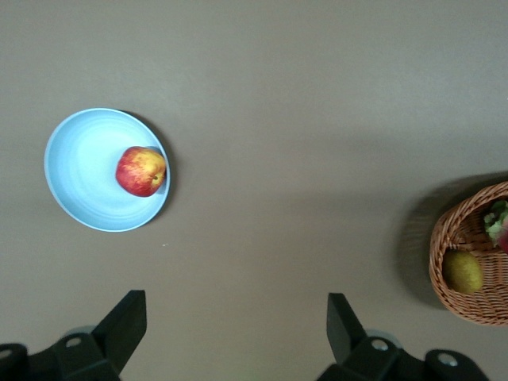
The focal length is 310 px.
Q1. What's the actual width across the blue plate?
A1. Around 7.9 in.

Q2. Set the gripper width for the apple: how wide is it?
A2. Around 2.7 in.

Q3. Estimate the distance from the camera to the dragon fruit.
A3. Around 17.8 in.

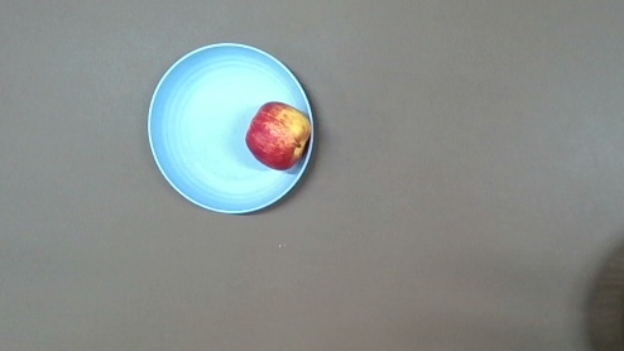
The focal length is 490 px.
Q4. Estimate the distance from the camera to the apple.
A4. Around 21.4 in.

